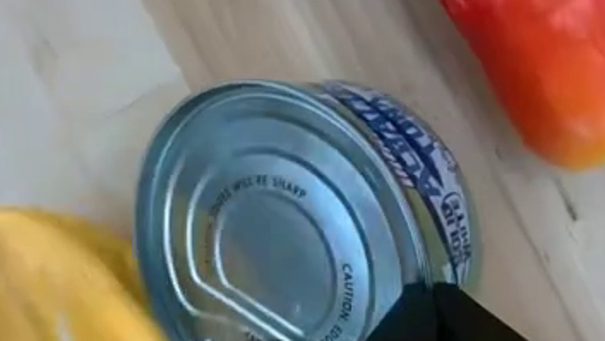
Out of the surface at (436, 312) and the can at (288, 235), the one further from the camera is the can at (288, 235).
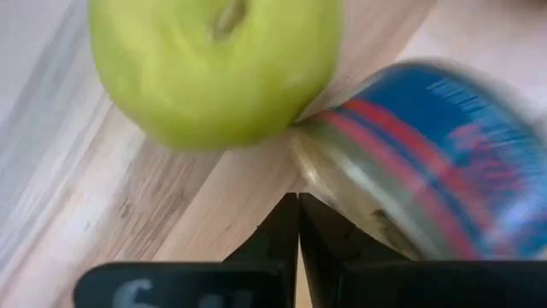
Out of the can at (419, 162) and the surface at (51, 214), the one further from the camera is the surface at (51, 214).
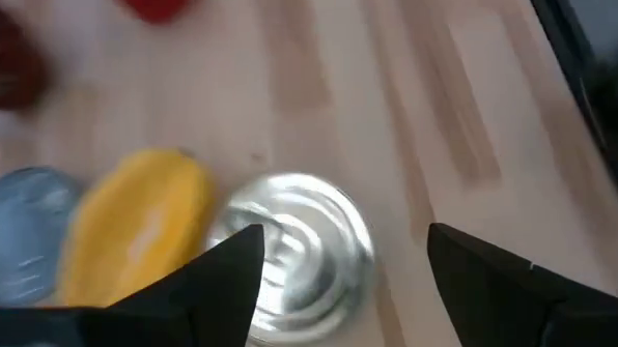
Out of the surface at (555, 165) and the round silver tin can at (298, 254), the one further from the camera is the surface at (555, 165).
